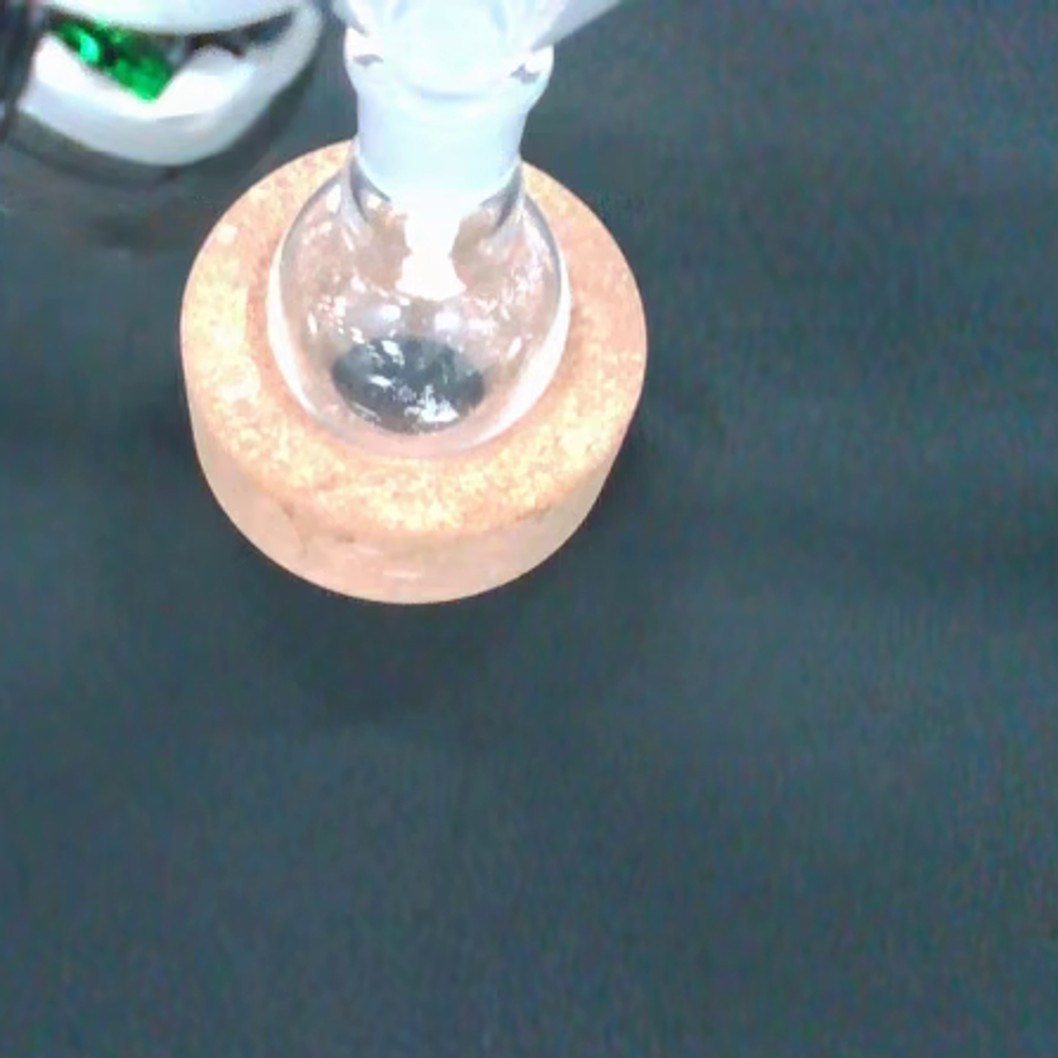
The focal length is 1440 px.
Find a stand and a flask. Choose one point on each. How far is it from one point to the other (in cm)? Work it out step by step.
Stand: at (405, 486), depth ≈ 22.8 cm
Flask: at (417, 318), depth ≈ 22.3 cm
Difference in the image plane ≈ 2.6 cm
Depth difference = 22.8 - 22.3 = 0.5 cm
Straight-line distance = sqrt(difference in the image plane^2 + depth difference^2) = sqrt(2.6^2 + 0.5^2) = 2.6 cm
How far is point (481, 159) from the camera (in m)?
0.198
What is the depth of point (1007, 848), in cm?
23.8
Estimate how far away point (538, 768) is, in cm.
24.0
